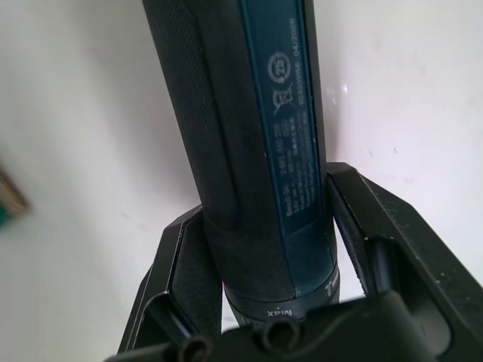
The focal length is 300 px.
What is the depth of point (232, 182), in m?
0.068
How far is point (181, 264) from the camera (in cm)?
7.1
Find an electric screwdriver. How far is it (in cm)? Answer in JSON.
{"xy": [238, 59], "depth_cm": 5.8}
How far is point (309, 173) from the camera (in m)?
0.070
